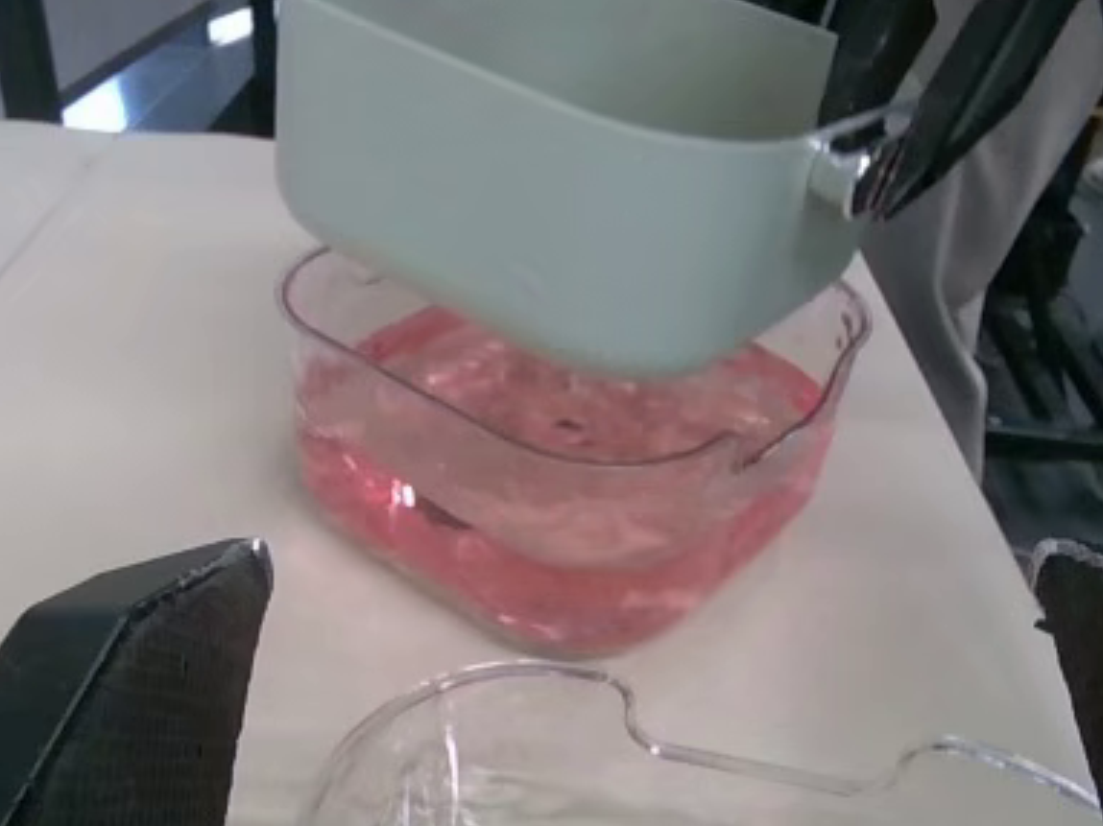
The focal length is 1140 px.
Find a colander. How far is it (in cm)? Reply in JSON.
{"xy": [554, 156], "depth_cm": 25.2}
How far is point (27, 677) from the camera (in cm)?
6.8
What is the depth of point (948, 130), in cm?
25.7
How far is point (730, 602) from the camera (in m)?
0.35
